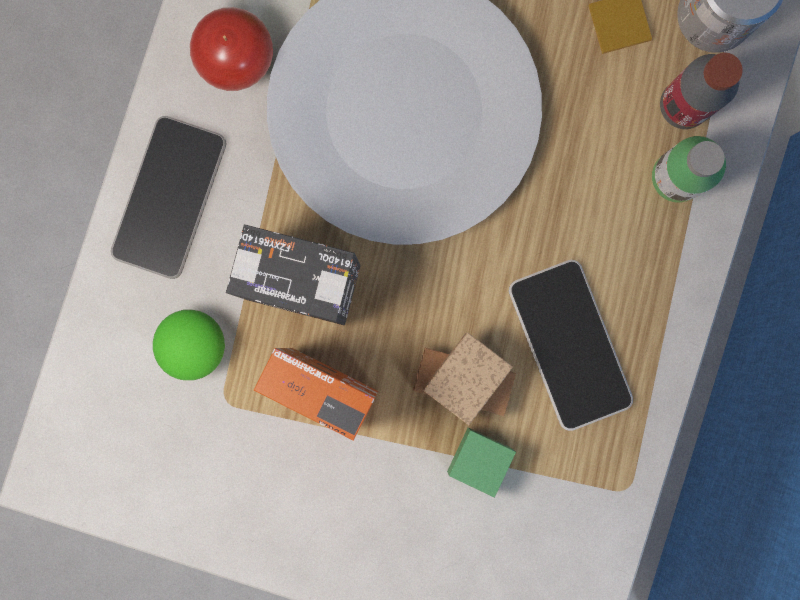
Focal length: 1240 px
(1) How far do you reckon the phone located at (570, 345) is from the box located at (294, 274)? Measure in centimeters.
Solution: 29.8 cm.
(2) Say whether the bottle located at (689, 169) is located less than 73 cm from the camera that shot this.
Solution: No.
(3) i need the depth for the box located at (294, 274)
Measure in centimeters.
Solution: 103.4 cm.
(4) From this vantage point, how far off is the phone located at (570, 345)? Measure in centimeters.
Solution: 118.0 cm.
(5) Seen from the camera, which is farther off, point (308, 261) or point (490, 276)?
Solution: Point (490, 276).
